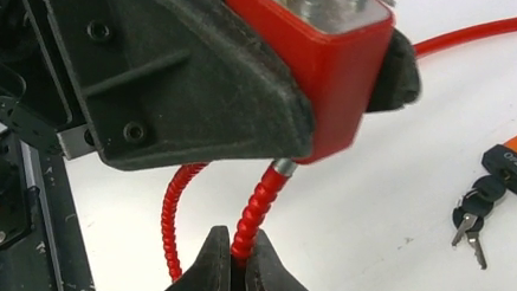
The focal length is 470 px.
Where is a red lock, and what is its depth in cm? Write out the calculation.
Position in the image: (329, 33)
Edges: (279, 55), (387, 7)
Size in pixels = √((387 - 279)² + (55 - 7)²) = 118 px
Physical size ≈ 1.9 cm
Depth = focal length · physical size / size in pixels = 470 · 1.9 / 118 = 7.6 cm
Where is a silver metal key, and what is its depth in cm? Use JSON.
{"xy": [473, 238], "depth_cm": 35.4}
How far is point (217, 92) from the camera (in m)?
0.092
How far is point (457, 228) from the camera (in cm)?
36.5
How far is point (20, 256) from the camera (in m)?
0.496
